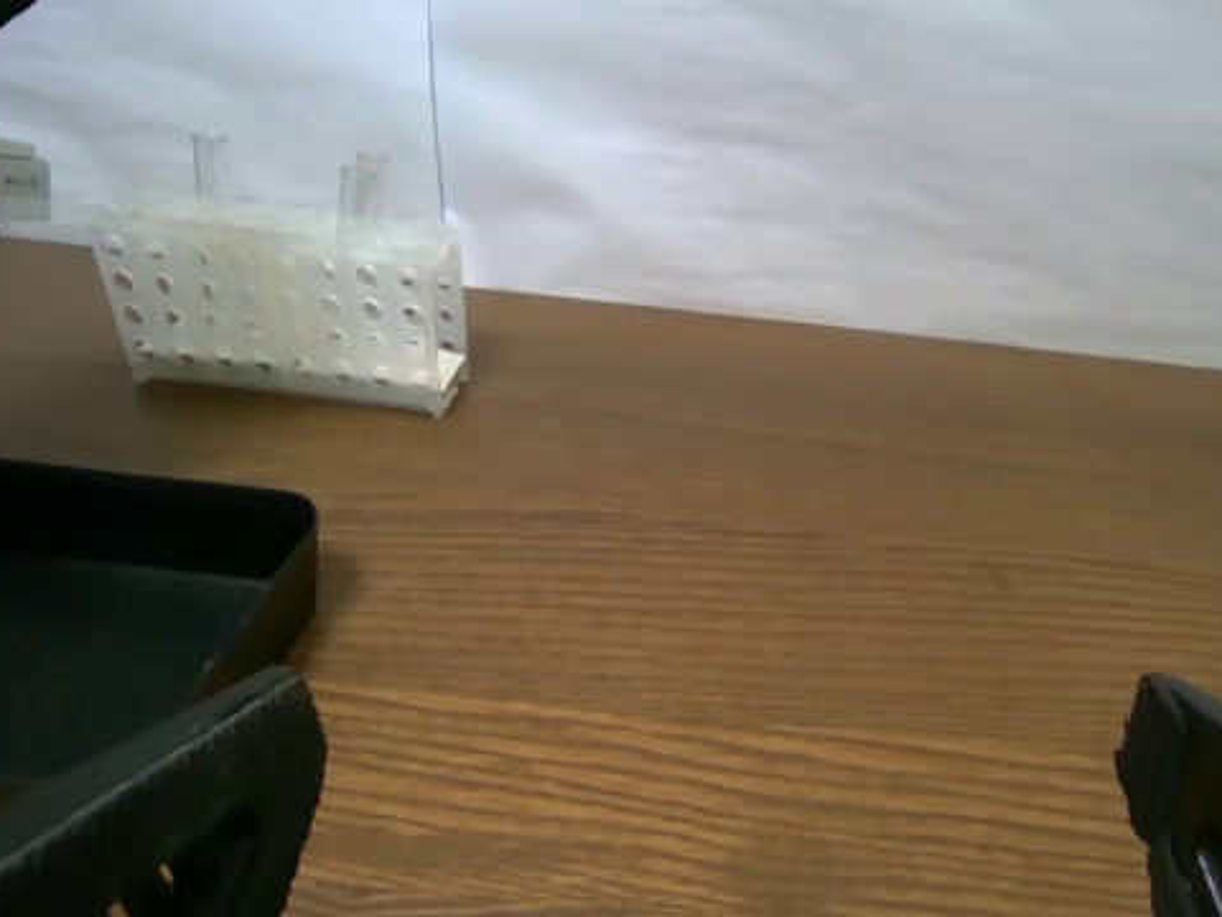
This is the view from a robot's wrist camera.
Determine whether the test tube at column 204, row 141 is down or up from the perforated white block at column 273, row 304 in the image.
up
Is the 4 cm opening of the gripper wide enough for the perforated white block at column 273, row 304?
No
